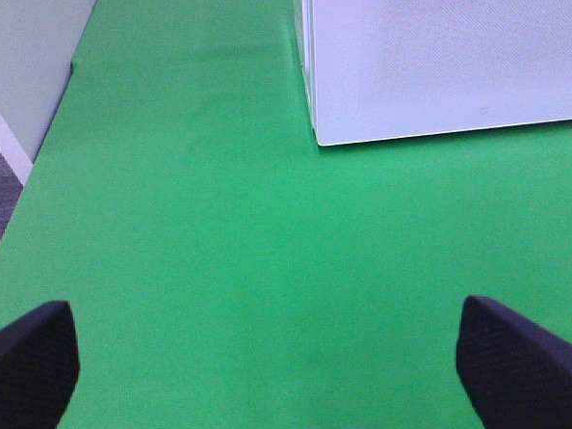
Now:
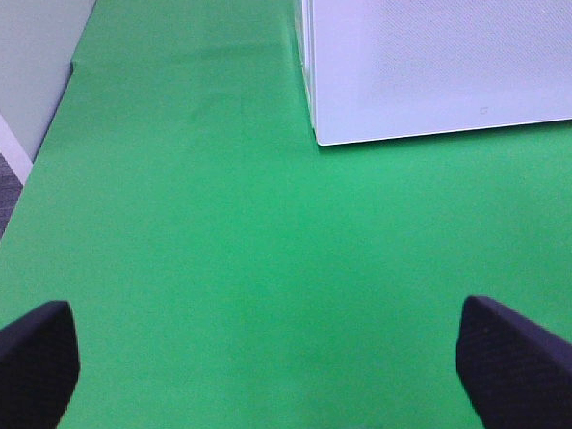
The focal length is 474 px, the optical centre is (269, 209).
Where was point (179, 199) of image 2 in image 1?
[180, 199]
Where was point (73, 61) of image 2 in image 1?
[73, 61]
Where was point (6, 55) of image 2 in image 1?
[6, 55]
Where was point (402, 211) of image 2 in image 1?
[402, 212]
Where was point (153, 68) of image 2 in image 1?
[153, 69]
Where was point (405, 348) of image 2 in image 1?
[406, 348]
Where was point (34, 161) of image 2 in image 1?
[34, 161]
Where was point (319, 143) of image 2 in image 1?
[319, 143]
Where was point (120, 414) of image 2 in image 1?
[121, 414]
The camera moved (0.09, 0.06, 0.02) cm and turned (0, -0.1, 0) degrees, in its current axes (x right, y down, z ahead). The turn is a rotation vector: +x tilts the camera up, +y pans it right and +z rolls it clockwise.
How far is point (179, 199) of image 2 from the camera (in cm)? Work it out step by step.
In image 1: (180, 199)
Lens distortion: small
With the camera's turn undone = (180, 199) rotated by (0, 0.1, 0) degrees = (181, 199)
Parallax in x = 181 − 179 = 2 px, too small to triangulate
Estimated depth ≈ 47.3 cm
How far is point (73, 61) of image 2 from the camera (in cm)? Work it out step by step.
In image 1: (73, 61)
Lens distortion: small
With the camera's turn undone = (73, 61) rotated by (0, 0.1, 0) degrees = (74, 61)
Parallax in x = 74 − 73 = 1 px, too small to triangulate
Estimated depth ≈ 66.6 cm
